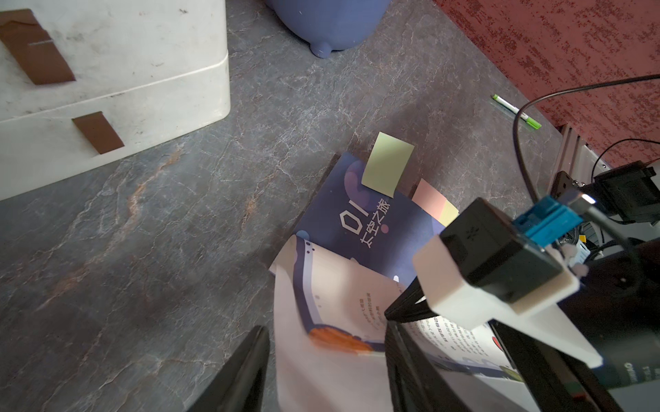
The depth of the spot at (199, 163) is 0.272 metres.
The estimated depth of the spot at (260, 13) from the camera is 0.391 metres.
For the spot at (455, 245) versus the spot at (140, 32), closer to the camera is the spot at (455, 245).
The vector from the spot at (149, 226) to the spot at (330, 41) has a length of 0.360 metres.
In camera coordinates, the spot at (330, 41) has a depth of 0.380 metres.
